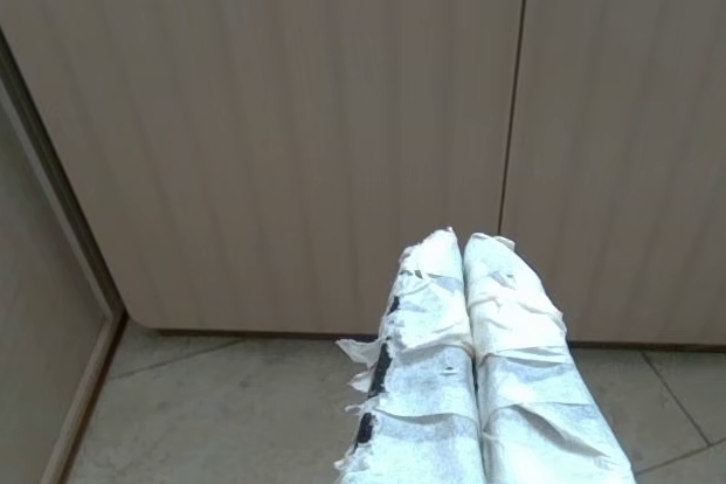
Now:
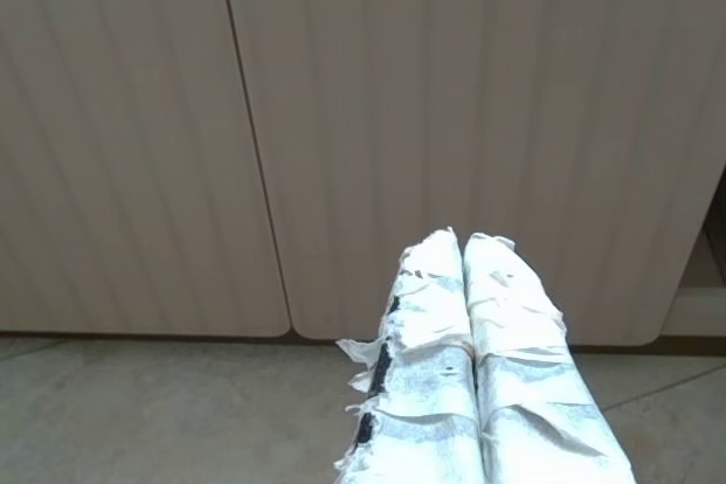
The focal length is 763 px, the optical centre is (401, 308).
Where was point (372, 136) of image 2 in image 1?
[630, 135]
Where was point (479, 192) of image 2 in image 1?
[721, 192]
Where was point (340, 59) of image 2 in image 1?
[622, 57]
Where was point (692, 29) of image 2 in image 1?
out of view
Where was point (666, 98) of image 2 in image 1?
out of view
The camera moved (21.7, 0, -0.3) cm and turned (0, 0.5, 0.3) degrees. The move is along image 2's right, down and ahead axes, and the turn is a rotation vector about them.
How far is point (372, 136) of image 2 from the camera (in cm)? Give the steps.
Same point in image 1: (630, 135)
Lens distortion: small
With the camera's turn undone = (630, 135) rotated by (0, -0.5, -0.3) degrees = (622, 134)
Shift in x = 622 - 372 = 250 px
Pixels from centre = 622 - 401 = 221 px
Depth = (focal length * move right - pixels from centre * move ahead) / shift = (763 * 21.7 - 221 * (-0.3)) / 250 = (16557.1 - (-66.3)) / 250 = 16623.4 / 250 = 66.5 cm
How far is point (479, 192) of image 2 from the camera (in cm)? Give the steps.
Same point in image 1: (721, 192)
Lens distortion: small
With the camera's turn undone = (721, 192) rotated by (0, -0.5, -0.3) degrees = (713, 191)
Shift in x = 713 - 479 = 234 px
Pixels from centre = 713 - 401 = 312 px
Depth = (focal length * move right - pixels from centre * move ahead) / shift = (763 * 21.7 - 312 * (-0.3)) / 234 = (16557.1 - (-93.6)) / 234 = 16650.7 / 234 = 71.2 cm
